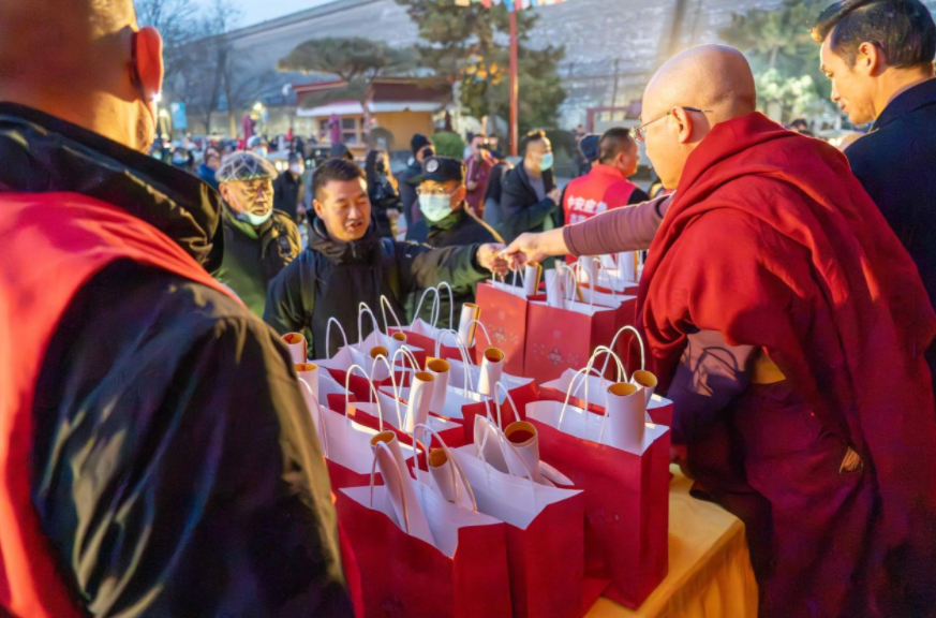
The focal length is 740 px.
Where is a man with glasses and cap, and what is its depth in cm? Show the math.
Position in the image: (450, 219)
Endpoints: (442, 157), (452, 326)
Apparent span = √((452 − 442)² + (326 − 157)²) = 169 px
Physical span ≈ 64.9 cm
Distance from the camera = focal length × physical span ÷ apparent span = 740 × 64.9 ÷ 169 = 284.2 cm
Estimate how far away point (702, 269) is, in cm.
130.5
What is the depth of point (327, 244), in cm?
214.3
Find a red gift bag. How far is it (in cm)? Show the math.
Position in the image: (612, 496)
Endpoints: (580, 371), (653, 588)
Apparent span = √((653 − 580)² + (588 − 371)²) = 229 px
Physical span ≈ 37.1 cm
Distance from the camera = focal length × physical span ÷ apparent span = 740 × 37.1 ÷ 229 = 119.9 cm
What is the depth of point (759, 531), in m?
1.398
